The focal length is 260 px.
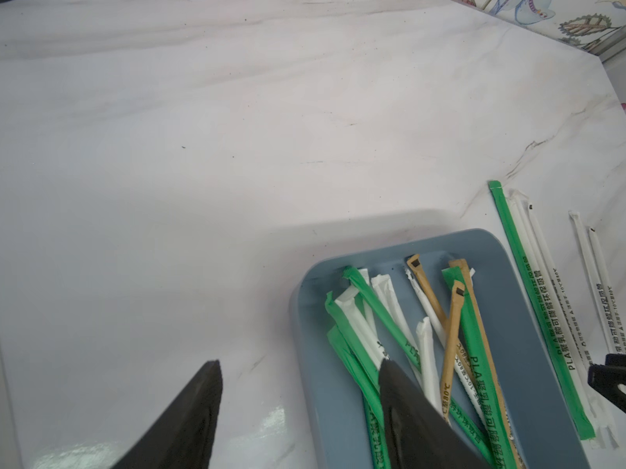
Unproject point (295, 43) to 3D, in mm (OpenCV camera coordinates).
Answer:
(-18, -183, 265)

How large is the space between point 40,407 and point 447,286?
0.283 m

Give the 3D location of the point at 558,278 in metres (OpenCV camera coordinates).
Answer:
(0.266, 0.045, 0.297)

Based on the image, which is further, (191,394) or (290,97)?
(290,97)

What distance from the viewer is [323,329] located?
0.630ft

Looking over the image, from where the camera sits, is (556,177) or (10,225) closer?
(10,225)

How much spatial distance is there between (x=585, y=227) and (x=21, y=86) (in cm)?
57.8

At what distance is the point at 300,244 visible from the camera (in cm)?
20.5

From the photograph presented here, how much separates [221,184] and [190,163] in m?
0.027

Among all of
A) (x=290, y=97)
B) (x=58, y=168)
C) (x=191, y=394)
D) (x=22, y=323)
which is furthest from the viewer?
(x=290, y=97)

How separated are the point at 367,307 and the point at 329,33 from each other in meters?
0.275

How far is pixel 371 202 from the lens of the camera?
24.0 centimetres

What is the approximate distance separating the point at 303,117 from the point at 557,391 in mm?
281

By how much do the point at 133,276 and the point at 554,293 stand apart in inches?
15.21

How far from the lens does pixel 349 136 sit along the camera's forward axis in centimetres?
25.4

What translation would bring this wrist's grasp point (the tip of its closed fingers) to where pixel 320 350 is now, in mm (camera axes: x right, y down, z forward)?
(9, 28, 92)

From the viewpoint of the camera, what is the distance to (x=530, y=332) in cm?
20.9

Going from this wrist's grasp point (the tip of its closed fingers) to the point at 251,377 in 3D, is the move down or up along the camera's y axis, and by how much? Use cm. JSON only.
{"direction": "down", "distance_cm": 3.7}

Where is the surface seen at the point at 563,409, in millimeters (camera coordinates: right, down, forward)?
(177, 116, 196)

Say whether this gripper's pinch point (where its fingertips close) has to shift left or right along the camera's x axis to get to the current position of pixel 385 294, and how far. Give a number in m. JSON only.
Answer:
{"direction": "right", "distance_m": 0.060}

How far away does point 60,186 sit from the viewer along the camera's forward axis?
0.158 meters

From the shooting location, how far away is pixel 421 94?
0.312 metres

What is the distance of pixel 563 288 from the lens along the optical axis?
30.0 centimetres

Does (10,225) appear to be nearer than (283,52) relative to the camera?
Yes

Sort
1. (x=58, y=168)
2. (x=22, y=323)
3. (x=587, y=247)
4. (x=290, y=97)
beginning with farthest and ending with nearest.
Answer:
(x=587, y=247), (x=290, y=97), (x=58, y=168), (x=22, y=323)

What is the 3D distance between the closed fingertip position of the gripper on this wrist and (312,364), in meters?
0.094

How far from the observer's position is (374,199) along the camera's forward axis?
0.796 feet
